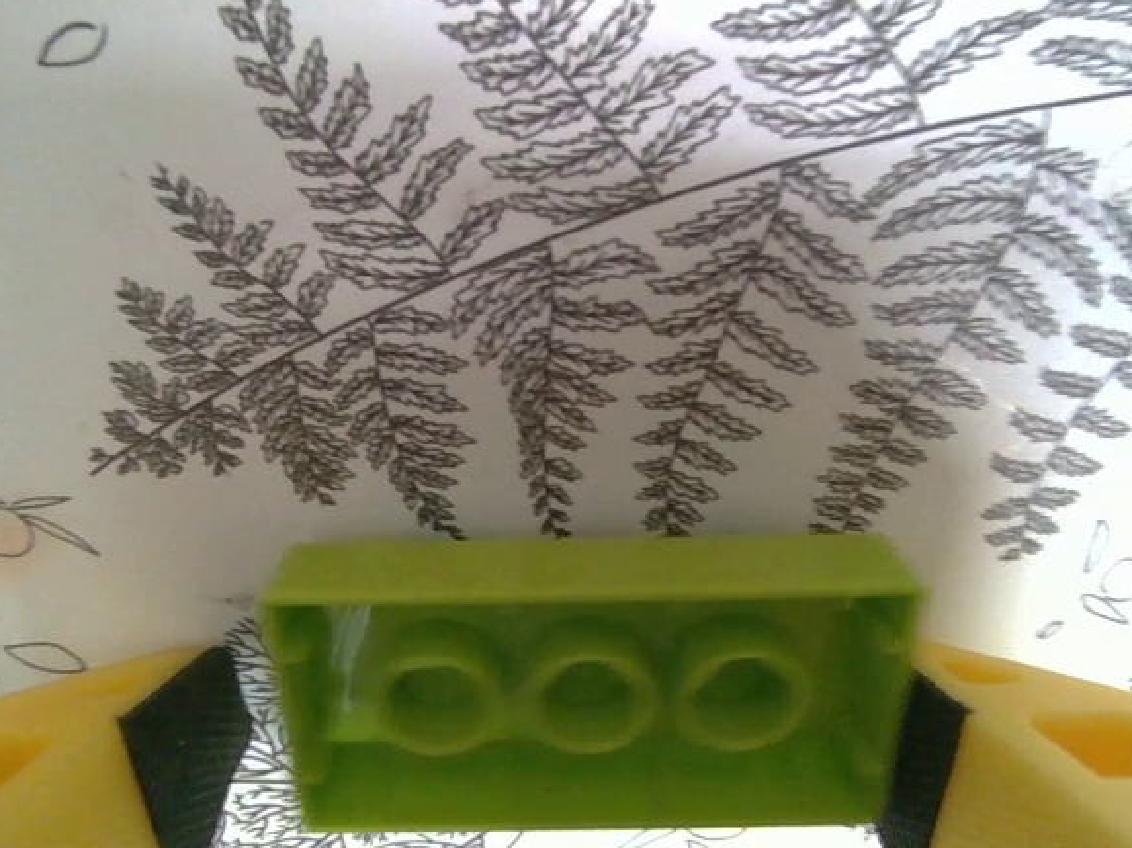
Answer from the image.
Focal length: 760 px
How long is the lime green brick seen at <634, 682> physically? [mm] 64 mm.
